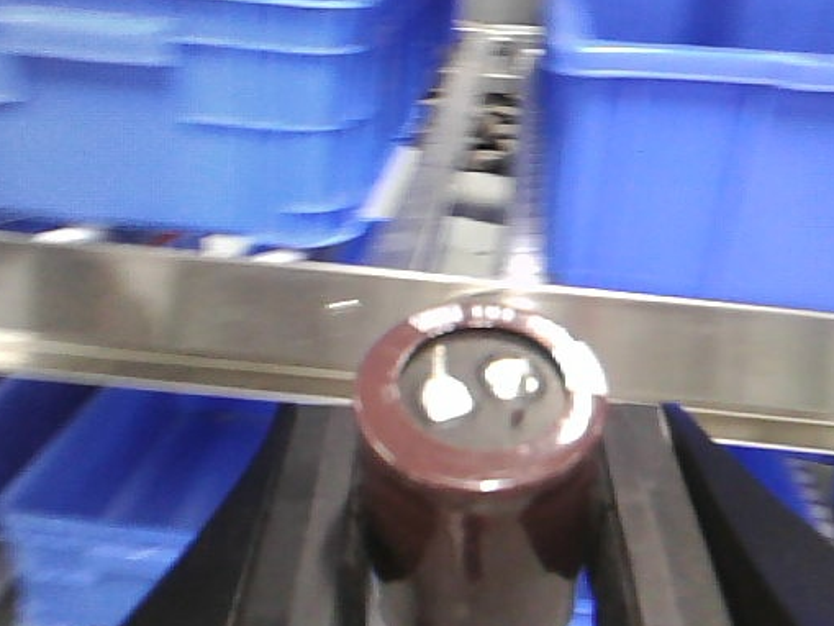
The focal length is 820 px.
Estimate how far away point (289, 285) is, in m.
0.47
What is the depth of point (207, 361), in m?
0.50
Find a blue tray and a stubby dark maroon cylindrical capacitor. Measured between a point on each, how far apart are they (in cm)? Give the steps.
Blue tray: pixel (766, 138), depth: about 43.7 cm
Stubby dark maroon cylindrical capacitor: pixel (479, 482), depth: about 8.8 cm
Difference in the image plane: about 17.5 cm
Depth difference = 43.7 - 8.8 = 34.9 cm
Total distance = sqrt(difference in the image plane^2 + depth difference^2) = sqrt(17.5^2 + 34.9^2) = 39.0 cm
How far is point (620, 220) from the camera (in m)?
0.48
